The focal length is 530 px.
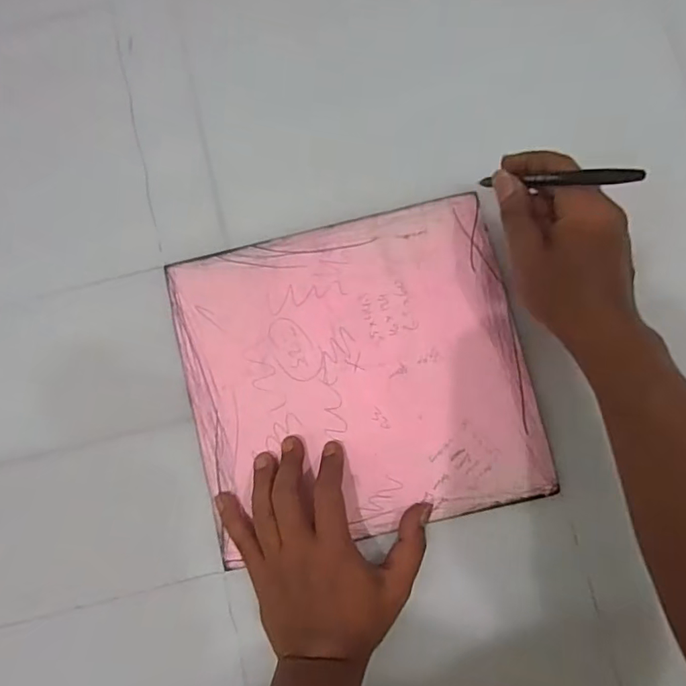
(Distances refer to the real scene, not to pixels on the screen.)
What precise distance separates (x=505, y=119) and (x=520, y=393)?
9.09 inches

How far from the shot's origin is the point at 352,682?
34.0 cm

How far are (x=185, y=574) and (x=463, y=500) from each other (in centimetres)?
21.5

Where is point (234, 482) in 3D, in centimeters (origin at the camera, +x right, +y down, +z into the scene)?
(-8.3, 10.7, 40.4)

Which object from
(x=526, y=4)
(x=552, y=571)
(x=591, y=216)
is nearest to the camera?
(x=591, y=216)

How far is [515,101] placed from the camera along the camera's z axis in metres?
0.443

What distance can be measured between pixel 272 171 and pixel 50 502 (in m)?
0.317

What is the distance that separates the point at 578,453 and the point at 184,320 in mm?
315

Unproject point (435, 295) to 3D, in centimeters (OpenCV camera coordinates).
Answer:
(7.2, -3.7, 41.0)

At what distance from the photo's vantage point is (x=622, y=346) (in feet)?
1.037

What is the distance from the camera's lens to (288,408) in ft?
1.338

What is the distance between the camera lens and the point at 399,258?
16.35 inches

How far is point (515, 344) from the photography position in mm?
403

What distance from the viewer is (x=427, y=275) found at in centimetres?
41.2

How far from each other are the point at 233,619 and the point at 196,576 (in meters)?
0.042

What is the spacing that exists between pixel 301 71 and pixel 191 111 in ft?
0.323

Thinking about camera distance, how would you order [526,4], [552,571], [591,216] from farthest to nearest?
[526,4], [552,571], [591,216]

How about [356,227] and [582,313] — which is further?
[356,227]

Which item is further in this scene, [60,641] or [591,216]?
[60,641]

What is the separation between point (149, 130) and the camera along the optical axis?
444mm

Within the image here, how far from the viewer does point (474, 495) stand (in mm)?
394

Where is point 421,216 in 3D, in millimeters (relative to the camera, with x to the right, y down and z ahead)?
(62, -100, 419)

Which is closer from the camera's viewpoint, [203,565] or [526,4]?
[203,565]
